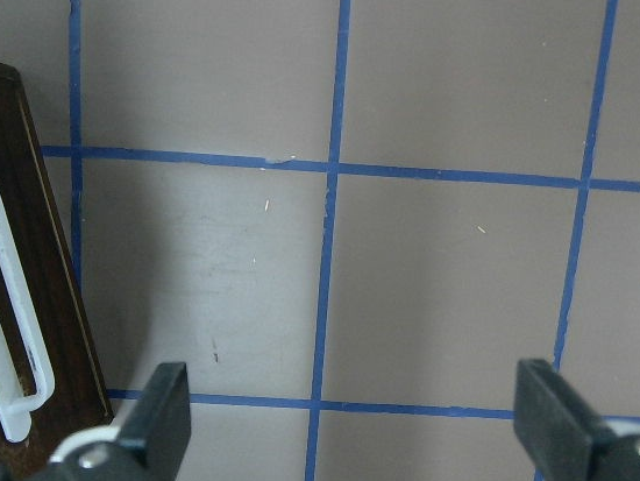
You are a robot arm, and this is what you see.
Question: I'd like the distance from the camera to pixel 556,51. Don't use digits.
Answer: forty-nine centimetres

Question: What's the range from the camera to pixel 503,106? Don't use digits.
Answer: fifty centimetres

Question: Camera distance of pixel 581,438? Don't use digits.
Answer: eleven centimetres

